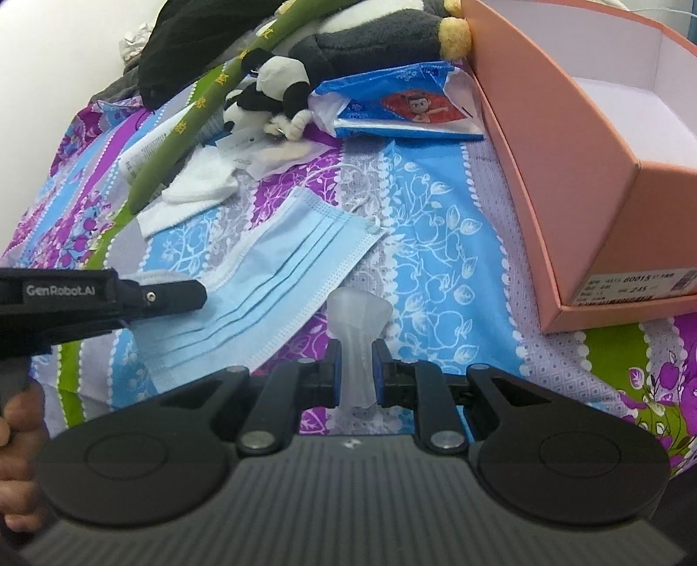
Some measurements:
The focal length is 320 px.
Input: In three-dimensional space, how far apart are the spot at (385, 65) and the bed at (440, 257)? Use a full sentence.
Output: A string stretched from the spot at (385, 65) to the bed at (440, 257) would measure 21.9 centimetres.
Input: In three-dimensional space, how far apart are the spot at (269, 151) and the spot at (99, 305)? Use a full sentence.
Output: A string stretched from the spot at (269, 151) to the spot at (99, 305) would measure 21.5 centimetres.
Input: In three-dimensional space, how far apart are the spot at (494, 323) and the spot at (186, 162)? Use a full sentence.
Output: A string stretched from the spot at (494, 323) to the spot at (186, 162) would measure 36.5 centimetres.
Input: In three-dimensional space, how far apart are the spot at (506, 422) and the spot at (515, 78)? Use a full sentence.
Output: A string stretched from the spot at (506, 422) to the spot at (515, 78) would measure 19.5 centimetres.
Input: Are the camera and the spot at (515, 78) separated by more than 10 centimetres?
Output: yes
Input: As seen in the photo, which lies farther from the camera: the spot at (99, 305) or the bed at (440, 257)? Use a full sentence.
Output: When the spot at (99, 305) and the bed at (440, 257) are compared by camera distance, the farther is the bed at (440, 257).
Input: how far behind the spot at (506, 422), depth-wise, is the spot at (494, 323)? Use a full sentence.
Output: The distance from the camera to the spot at (494, 323) minus the distance to the spot at (506, 422) comes out to 9.7 centimetres.
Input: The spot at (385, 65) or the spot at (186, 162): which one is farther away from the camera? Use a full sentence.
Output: In this photo, of the spot at (385, 65) and the spot at (186, 162), the more distant one is the spot at (186, 162).
